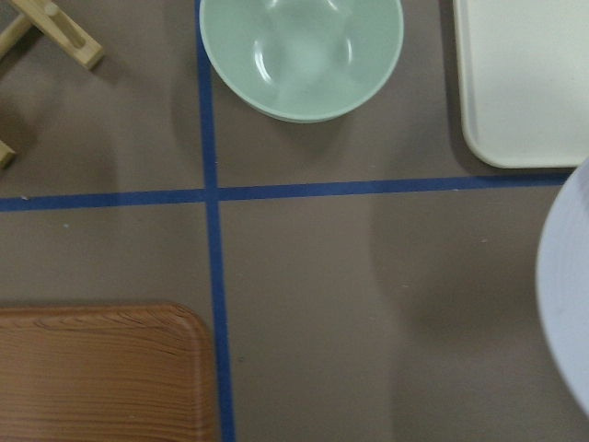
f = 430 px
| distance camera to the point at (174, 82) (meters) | 0.33 |
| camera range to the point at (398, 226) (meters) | 0.33 |
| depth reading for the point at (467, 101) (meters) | 0.33 |
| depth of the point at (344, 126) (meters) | 0.33 |
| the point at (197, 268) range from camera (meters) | 0.32 |
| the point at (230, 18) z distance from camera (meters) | 0.30 |
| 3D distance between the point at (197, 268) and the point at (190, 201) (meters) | 0.05 |
